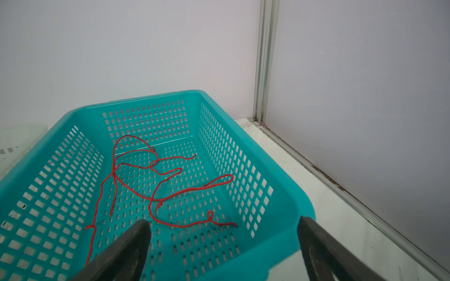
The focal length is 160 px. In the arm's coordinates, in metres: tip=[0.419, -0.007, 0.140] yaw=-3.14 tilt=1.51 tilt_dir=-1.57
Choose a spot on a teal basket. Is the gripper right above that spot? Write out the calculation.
Teal basket: pixel (50, 186)
Where the gripper would land: below the picture
Error right in the picture ≈ -0.202 m
Error up in the picture ≈ 0.077 m
Picture right, in the arm's axes = (cos(yaw), sin(yaw)) = (cos(-3.14), sin(-3.14)) = (-1.000, -0.002)
Picture up, in the arm's axes = (-sin(yaw), cos(yaw)) = (0.002, -1.000)
Move = error right × picture right + error up × picture up = -0.202 × (-1.000, -0.002) + 0.077 × (0.002, -1.000) = (0.202, -0.077) m
New position = tip + move = (0.419, -0.007) + (0.202, -0.077) = (0.621, -0.084) m
Length of the move = √(0.202² + (-0.077)²) = 0.216 m
Lined up (within 0.02 m)? 0.216 ≥ 0.02, so no
